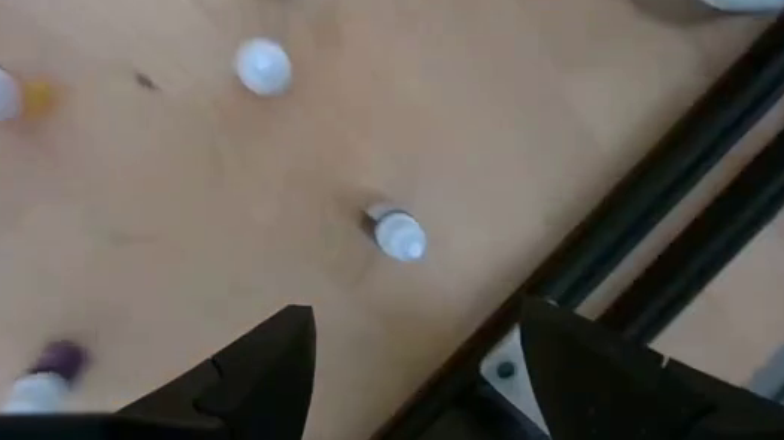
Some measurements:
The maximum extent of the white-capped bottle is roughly 34mm.
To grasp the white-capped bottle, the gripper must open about 20mm.
